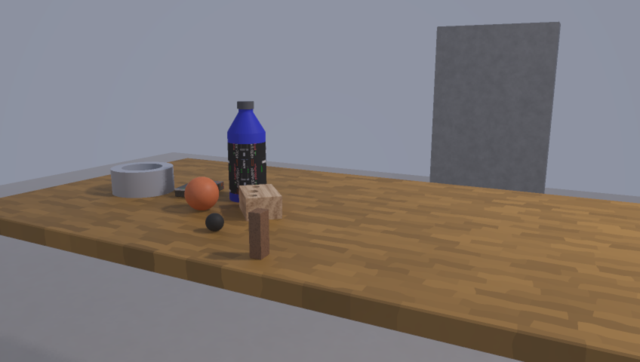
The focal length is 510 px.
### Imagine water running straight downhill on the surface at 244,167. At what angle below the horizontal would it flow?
~90°

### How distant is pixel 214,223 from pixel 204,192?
~11.3 centimeters

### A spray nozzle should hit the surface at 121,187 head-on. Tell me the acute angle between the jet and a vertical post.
~90°

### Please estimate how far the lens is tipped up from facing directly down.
~78°

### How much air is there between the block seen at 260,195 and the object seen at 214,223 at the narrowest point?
~5.0 centimeters

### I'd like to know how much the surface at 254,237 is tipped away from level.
~90°

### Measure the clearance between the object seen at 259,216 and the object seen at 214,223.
~10.4 centimeters

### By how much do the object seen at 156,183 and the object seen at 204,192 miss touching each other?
~11.7 centimeters

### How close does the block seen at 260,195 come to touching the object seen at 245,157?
~2.1 centimeters

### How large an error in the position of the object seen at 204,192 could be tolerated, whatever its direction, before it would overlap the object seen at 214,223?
~8.4 centimeters

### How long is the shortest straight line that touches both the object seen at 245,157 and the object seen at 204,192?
~4.2 centimeters

